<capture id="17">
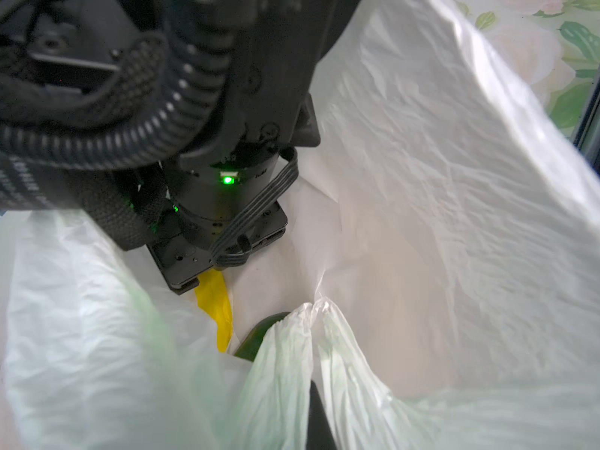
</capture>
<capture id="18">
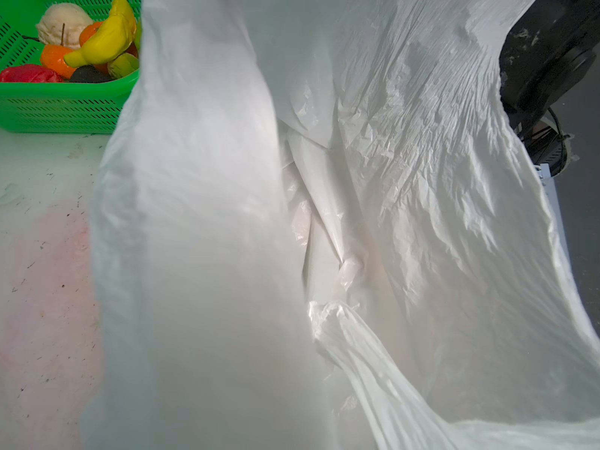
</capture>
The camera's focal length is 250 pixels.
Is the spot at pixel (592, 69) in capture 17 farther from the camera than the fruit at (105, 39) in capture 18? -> no
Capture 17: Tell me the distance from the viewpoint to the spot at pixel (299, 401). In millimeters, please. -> 69 mm
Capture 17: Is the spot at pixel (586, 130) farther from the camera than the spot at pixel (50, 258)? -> yes
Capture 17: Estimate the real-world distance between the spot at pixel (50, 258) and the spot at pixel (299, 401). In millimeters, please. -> 82 mm
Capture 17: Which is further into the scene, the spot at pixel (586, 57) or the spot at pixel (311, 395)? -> the spot at pixel (586, 57)
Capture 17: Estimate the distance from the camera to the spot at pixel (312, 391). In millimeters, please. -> 71 mm
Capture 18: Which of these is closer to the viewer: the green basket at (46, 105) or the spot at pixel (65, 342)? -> the spot at pixel (65, 342)
